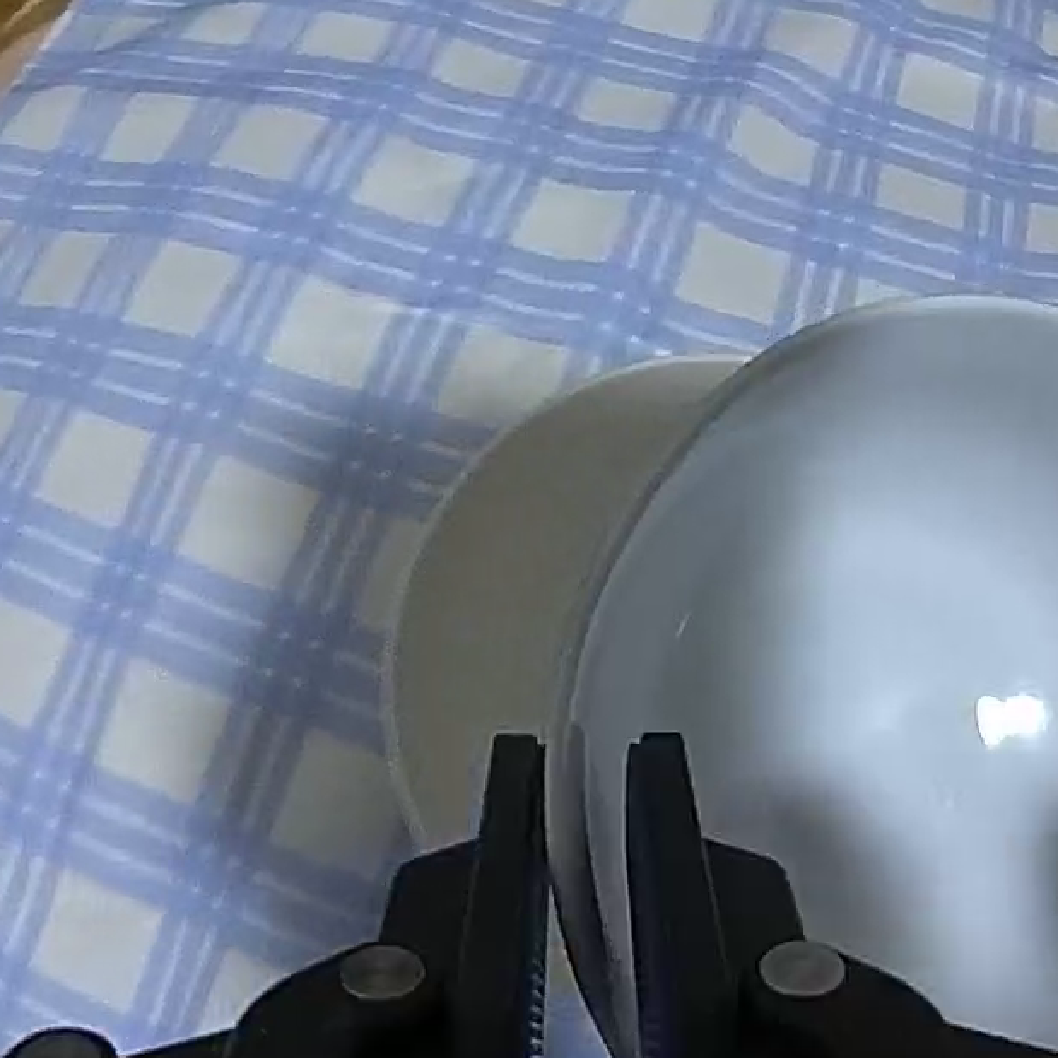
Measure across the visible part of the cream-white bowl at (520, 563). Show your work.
True size ~ 9.6 cm
Opposite edges: (398, 803), (620, 371)
Apparent size = sqrt((620 - 398)**2 + (803 - 371)**2) = 486 px
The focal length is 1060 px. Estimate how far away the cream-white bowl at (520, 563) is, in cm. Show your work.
Distance from the camera = focal length * true size / apparent size = 1060 * 9.6 / 486 = 20.9 cm
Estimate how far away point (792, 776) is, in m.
0.150
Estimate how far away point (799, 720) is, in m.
0.151
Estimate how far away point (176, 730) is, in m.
0.244
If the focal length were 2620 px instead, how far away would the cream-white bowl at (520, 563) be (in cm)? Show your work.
Distance from the camera = focal length * true size / apparent size = 2620 * 9.6 / 486 = 51.8 cm
